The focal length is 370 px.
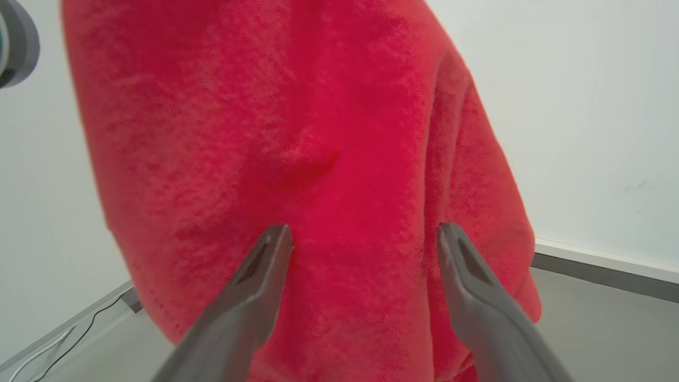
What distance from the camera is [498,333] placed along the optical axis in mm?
66

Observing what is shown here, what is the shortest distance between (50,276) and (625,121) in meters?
0.990

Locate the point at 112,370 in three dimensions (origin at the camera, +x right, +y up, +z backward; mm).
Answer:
(-390, -307, -632)

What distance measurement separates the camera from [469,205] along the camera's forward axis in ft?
0.438

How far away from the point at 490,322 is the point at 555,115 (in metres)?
0.571

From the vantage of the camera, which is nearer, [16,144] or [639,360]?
[639,360]

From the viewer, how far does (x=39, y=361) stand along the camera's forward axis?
67.2 cm

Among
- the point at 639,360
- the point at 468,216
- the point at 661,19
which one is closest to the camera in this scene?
the point at 468,216

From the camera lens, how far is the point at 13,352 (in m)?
0.655

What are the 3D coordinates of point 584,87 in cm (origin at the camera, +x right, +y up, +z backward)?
(34.4, 14.8, -49.4)

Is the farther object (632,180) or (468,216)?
(632,180)

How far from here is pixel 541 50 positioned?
0.513m

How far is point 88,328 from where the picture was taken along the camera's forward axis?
29.04 inches

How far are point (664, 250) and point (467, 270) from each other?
2.079ft

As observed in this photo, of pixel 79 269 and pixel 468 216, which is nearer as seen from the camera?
pixel 468 216

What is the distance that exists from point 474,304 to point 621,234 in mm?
632

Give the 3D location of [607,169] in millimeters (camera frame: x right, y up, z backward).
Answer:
(402, 35, -515)

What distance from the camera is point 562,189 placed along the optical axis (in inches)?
22.55

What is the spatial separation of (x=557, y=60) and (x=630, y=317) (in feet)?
1.432

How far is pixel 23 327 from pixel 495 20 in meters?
0.945

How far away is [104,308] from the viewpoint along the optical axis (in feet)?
2.514

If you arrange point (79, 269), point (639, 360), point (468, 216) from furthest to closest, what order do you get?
point (79, 269) > point (639, 360) > point (468, 216)

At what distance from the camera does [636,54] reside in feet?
1.440
